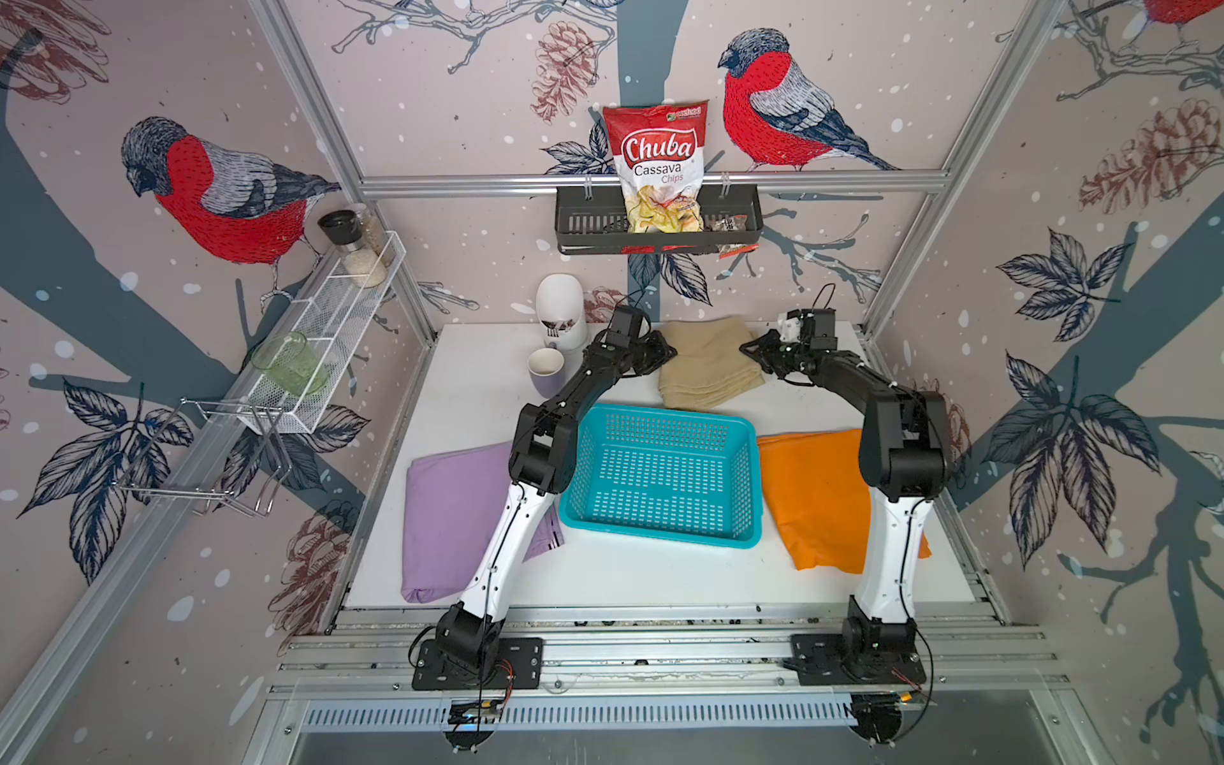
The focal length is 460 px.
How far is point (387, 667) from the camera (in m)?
0.760
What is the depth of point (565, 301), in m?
1.135
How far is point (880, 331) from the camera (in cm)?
124.7
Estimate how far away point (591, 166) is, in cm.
96.2
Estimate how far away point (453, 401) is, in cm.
112.0
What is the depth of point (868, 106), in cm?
87.3
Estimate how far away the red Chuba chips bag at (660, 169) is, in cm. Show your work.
Real size ≈ 15.9 cm
Endpoints: (617, 172), (704, 166)
Size in the image = sqrt((704 - 617)^2 + (172 - 166)^2) = 87 px
Depth = focal length * real size / size in the image = 460 * 15.9 / 87 = 84.1 cm
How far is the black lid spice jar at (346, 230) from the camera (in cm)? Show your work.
Real size ≈ 8.4 cm
Endpoints: (329, 212), (364, 247)
Size in the image = sqrt((364 - 329)^2 + (247 - 212)^2) = 49 px
Depth = focal length * real size / size in the image = 460 * 8.4 / 49 = 78.9 cm
